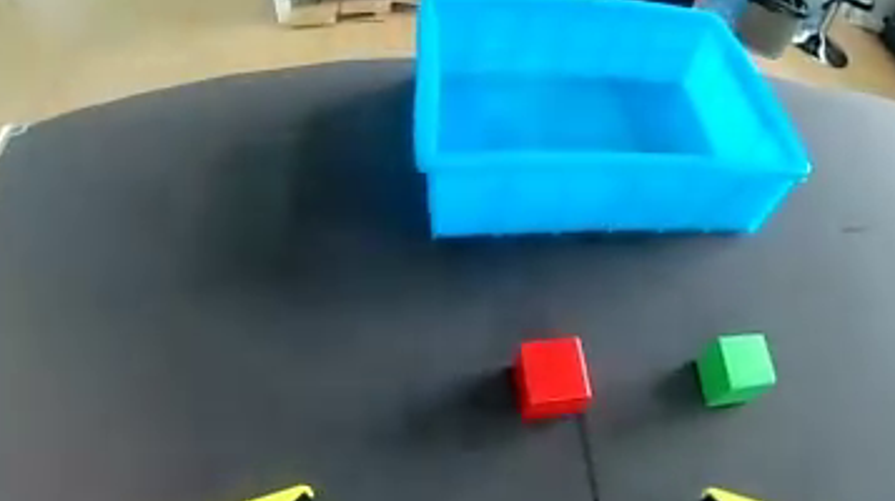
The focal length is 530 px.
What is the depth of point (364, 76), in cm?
36.8
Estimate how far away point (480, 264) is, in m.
0.295
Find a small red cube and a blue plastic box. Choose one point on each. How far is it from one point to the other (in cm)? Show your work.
Small red cube: at (550, 369), depth ≈ 24.0 cm
Blue plastic box: at (572, 111), depth ≈ 35.8 cm
Gap in the image plane ≈ 17.0 cm
Depth gap = 35.8 - 24.0 = 11.8 cm
Straight-line distance = √(gap in the image plane² + depth gap²) = √(17.0² + 11.8²) = 20.7 cm
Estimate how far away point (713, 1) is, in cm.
166.5
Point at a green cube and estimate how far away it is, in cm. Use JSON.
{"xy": [735, 366], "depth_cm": 25.1}
